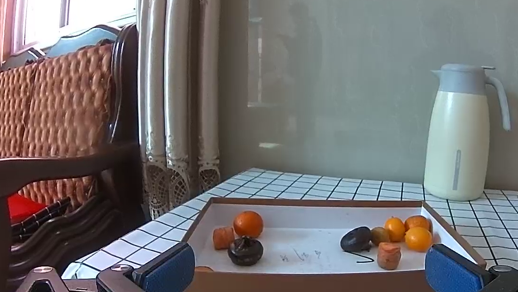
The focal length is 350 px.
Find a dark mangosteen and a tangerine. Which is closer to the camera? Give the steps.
Dark mangosteen: at (245, 250), depth ~ 41.5 cm
Tangerine: at (247, 223), depth ~ 48.5 cm
Comparison: 41.5 < 48.5
Closer to the camera: dark mangosteen
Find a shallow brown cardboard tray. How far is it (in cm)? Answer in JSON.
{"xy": [311, 291], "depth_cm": 32.9}
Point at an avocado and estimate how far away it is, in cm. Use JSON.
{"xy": [355, 239], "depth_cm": 46.0}
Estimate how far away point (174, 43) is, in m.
0.772
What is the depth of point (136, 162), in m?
0.875
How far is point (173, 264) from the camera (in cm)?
11.4
